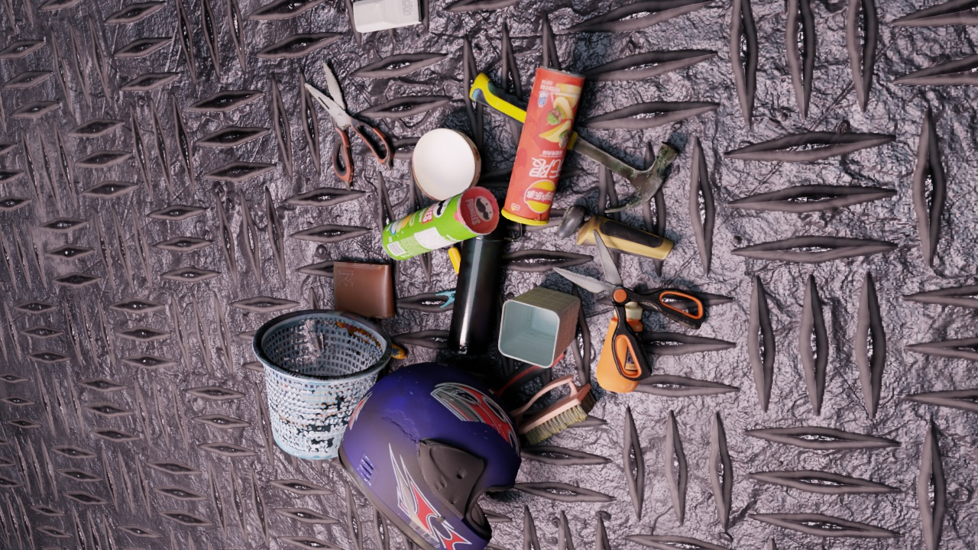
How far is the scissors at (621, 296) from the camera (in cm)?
99.9
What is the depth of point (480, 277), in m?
1.084
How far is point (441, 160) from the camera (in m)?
1.072
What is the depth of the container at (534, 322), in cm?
106.5
